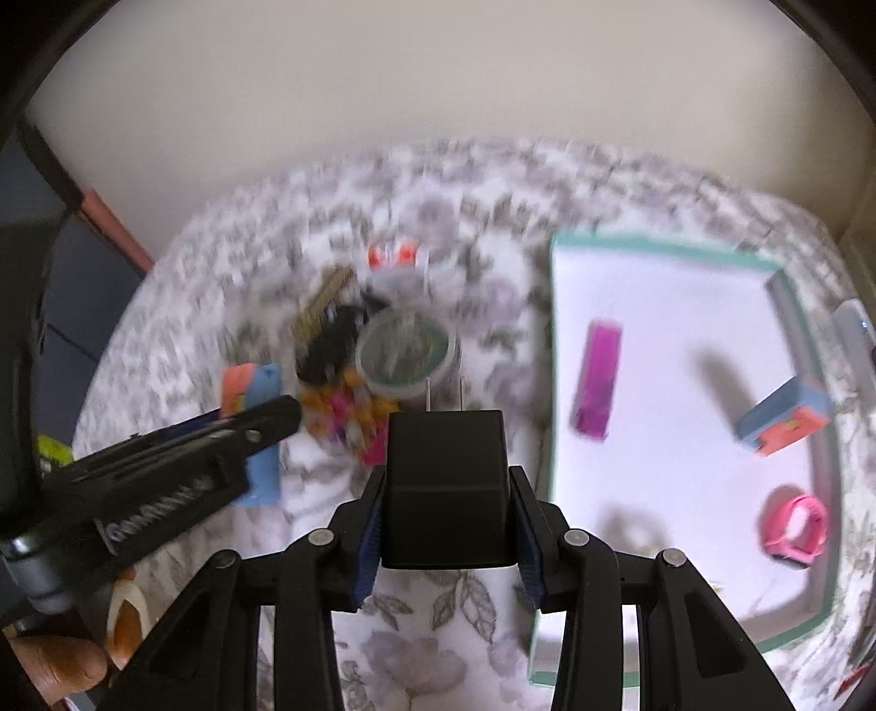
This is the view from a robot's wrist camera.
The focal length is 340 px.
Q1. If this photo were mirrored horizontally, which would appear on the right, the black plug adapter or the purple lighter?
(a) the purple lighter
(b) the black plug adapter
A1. (b) the black plug adapter

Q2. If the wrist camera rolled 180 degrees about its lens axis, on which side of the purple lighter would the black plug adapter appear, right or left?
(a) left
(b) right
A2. (b) right

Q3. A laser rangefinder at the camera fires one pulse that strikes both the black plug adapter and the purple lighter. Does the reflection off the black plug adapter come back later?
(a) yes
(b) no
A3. (b) no

